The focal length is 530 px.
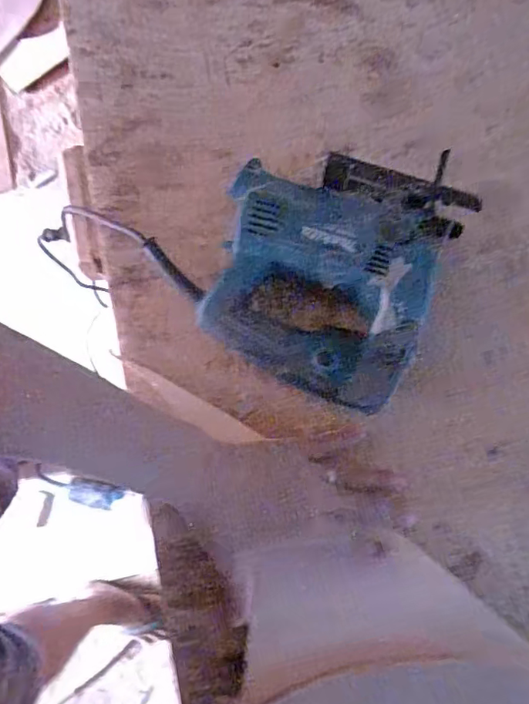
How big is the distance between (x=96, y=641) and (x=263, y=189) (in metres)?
1.059

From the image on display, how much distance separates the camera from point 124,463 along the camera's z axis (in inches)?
15.56

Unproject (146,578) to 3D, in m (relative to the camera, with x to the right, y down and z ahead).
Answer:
(-0.260, 0.497, 1.162)

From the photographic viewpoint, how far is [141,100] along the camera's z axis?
1.788 ft

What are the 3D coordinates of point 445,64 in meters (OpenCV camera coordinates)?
(0.184, -0.294, 0.540)

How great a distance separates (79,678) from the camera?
1.121 meters

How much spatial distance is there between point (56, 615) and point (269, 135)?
2.802ft

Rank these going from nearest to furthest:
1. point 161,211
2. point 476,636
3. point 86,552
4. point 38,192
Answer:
point 476,636
point 161,211
point 86,552
point 38,192

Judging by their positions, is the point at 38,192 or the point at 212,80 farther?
the point at 38,192

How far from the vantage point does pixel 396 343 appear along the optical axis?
0.432 meters

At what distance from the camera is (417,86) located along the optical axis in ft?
1.749

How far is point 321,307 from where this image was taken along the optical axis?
44.4cm

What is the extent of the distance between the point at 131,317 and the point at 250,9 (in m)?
0.360

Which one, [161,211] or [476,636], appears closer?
[476,636]

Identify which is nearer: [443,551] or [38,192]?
[443,551]

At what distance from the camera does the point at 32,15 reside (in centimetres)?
143.8

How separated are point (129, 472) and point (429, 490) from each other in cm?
24.9

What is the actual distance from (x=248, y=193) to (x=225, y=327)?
124mm

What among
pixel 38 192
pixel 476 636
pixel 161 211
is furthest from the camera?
pixel 38 192

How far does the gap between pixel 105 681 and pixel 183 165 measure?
1.138m

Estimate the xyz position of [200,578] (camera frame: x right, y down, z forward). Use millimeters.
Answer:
(-53, 186, 435)

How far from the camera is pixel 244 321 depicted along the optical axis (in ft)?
1.484

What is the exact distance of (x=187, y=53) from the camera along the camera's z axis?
21.78 inches
